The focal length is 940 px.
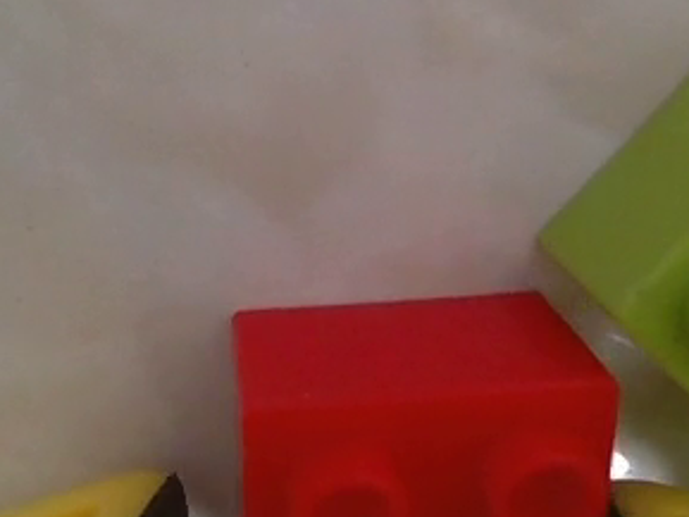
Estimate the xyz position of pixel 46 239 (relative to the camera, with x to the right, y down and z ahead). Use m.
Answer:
(-0.027, -0.002, 0.086)

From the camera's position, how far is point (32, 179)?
8.4 cm

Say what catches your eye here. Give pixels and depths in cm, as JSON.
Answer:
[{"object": "small red lego", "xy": [420, 494], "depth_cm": 7.9}]

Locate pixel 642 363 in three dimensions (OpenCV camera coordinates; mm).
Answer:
(32, 11, 100)

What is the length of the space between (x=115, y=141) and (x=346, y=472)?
3.5 centimetres

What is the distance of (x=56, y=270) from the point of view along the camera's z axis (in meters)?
0.087

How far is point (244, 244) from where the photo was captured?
0.291 ft

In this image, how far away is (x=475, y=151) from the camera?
0.291 ft

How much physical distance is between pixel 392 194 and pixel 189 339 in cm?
2.4

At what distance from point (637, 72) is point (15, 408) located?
68 millimetres

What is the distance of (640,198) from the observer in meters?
0.084

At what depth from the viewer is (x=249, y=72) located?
0.083m

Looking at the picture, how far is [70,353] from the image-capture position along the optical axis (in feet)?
0.296

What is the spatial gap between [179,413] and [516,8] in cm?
5.1

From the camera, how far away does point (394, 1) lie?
8.3 centimetres
